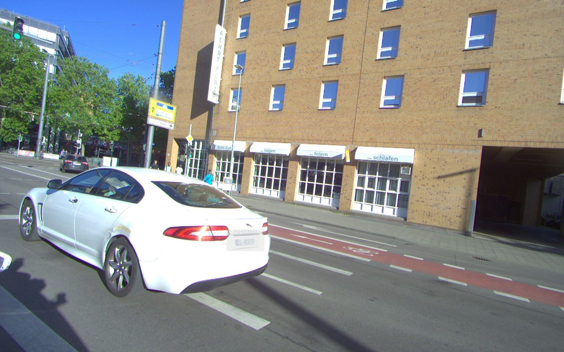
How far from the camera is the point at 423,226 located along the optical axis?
15.1 metres

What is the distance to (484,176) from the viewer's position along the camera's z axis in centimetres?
2754

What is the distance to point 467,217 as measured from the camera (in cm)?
1417

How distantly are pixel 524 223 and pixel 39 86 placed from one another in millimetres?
67487

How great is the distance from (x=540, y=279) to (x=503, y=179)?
930 inches

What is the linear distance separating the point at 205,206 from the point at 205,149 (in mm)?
21695

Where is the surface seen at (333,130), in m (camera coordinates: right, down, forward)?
(3.13, -3.18, 18.01)

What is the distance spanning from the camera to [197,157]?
2827cm

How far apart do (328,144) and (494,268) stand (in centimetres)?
1137

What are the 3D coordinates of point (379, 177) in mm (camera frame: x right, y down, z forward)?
(5501, -363, 16649)

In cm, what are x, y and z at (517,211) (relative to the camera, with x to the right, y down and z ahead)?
(2112, 239, 2619)

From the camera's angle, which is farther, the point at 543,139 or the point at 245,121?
the point at 245,121

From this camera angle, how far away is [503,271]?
803cm

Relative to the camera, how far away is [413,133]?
15639 millimetres

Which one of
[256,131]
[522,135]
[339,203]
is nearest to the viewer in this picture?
[522,135]

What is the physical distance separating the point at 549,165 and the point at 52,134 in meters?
89.4

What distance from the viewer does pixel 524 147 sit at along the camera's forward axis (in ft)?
43.3

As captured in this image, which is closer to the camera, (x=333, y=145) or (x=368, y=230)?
(x=368, y=230)

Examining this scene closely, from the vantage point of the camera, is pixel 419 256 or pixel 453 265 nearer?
pixel 453 265

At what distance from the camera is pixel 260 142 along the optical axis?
2084cm

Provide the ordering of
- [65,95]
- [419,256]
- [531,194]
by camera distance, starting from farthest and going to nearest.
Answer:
[65,95]
[531,194]
[419,256]

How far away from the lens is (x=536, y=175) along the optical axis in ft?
77.3

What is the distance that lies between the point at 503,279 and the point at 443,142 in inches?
373
